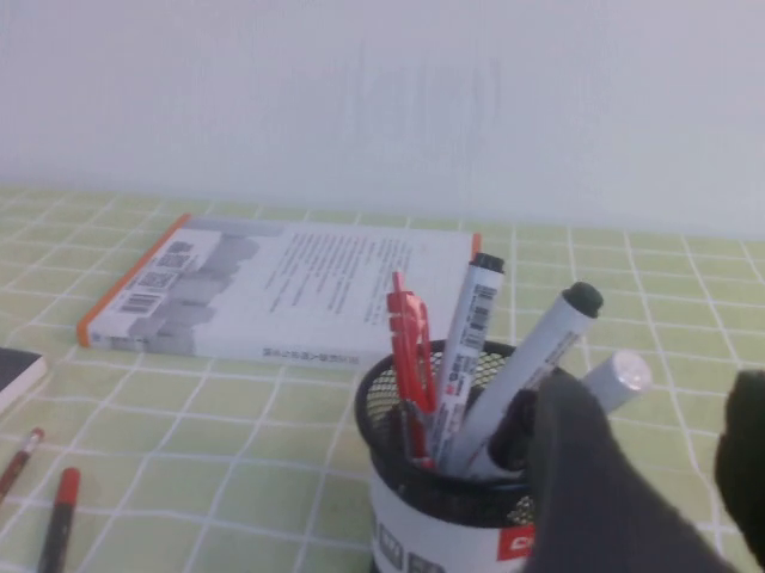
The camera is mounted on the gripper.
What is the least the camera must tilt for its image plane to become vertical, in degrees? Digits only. 28
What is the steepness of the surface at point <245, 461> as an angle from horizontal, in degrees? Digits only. 0
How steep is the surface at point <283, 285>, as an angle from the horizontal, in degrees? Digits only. 1
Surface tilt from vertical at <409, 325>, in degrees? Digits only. 26
